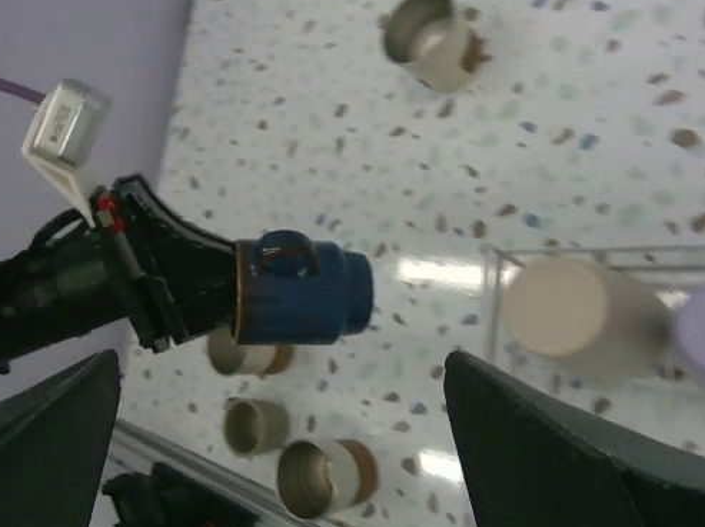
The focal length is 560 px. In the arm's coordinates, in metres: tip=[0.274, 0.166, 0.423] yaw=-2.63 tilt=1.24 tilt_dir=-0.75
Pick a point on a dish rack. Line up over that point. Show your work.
Dish rack: at (672, 270)
Spot straight below the gripper: (622, 407)
Error right in the image: about 0.050 m
Error up in the image: about 0.105 m
Image right, in the arm's axes = (cos(yaw), sin(yaw)) = (cos(-2.63), sin(-2.63)) = (-0.872, -0.490)
Image up, in the arm's axes = (-sin(yaw), cos(yaw)) = (0.490, -0.872)
Move = error right * image right + error up * image up = 0.050 * (-0.872, -0.490) + 0.105 * (0.490, -0.872) = (0.008, -0.116) m
New position = tip + move = (0.274, 0.166) + (0.008, -0.116) = (0.282, 0.050) m
Distance to move = sqrt(0.008^2 + (-0.116)^2) = 0.116 m
Lined up before moving (within 0.02 m)? 0.116 >= 0.02, so no
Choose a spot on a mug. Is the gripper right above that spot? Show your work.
Mug: at (305, 292)
Spot straight below the gripper: (622, 407)
Error right in the image: about -0.093 m
Error up in the image: about 0.058 m
Image right, in the arm's axes = (cos(yaw), sin(yaw)) = (cos(-2.63), sin(-2.63)) = (-0.872, -0.490)
Image up, in the arm's axes = (-sin(yaw), cos(yaw)) = (0.490, -0.872)
Move = error right * image right + error up * image up = -0.093 * (-0.872, -0.490) + 0.058 * (0.490, -0.872) = (0.110, -0.005) m
New position = tip + move = (0.274, 0.166) + (0.110, -0.005) = (0.384, 0.161) m
Distance to move = sqrt(0.110^2 + (-0.005)^2) = 0.110 m
Lined up (within 0.02 m)? 0.110 >= 0.02, so no
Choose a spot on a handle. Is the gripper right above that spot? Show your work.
Handle: at (285, 252)
Spot straight below the gripper: (622, 407)
Error right in the image: about -0.097 m
Error up in the image: about 0.080 m
Image right, in the arm's axes = (cos(yaw), sin(yaw)) = (cos(-2.63), sin(-2.63)) = (-0.872, -0.490)
Image up, in the arm's axes = (-sin(yaw), cos(yaw)) = (0.490, -0.872)
Move = error right * image right + error up * image up = -0.097 * (-0.872, -0.490) + 0.080 * (0.490, -0.872) = (0.124, -0.022) m
New position = tip + move = (0.274, 0.166) + (0.124, -0.022) = (0.398, 0.144) m
Distance to move = sqrt(0.124^2 + (-0.022)^2) = 0.126 m
Lined up (within 0.02 m)? 0.126 >= 0.02, so no
